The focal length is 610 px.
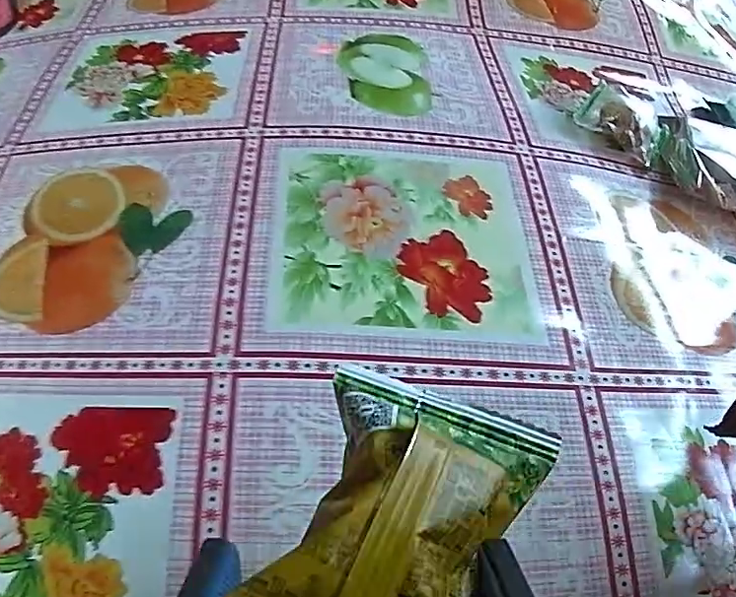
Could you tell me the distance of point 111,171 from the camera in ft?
0.787

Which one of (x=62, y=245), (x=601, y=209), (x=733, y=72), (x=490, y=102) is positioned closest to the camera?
(x=62, y=245)

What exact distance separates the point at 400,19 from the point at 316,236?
19.3 centimetres

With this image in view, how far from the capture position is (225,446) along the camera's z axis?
169 mm

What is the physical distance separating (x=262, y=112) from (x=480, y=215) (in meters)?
0.110

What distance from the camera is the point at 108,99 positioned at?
273 millimetres

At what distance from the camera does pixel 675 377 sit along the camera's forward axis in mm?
204

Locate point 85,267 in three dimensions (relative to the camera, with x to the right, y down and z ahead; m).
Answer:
(-0.103, -0.014, 0.207)

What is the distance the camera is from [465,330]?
20.5 cm

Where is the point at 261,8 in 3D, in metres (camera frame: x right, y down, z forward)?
(-0.062, -0.181, 0.340)

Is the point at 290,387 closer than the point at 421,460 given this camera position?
No

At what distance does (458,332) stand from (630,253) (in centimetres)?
9.4

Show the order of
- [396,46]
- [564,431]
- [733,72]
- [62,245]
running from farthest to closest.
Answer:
1. [733,72]
2. [396,46]
3. [62,245]
4. [564,431]

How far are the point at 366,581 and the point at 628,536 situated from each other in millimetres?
111

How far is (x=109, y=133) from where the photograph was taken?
256 mm

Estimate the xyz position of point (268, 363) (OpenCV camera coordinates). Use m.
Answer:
(-0.031, 0.020, 0.188)

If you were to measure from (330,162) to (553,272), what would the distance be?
101 millimetres

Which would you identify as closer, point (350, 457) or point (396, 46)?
point (350, 457)

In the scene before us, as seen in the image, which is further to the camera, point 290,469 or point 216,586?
point 290,469

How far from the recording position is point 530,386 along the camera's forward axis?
0.637 ft

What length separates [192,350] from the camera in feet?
0.620

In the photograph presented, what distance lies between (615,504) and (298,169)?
174mm

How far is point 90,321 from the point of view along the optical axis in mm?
192
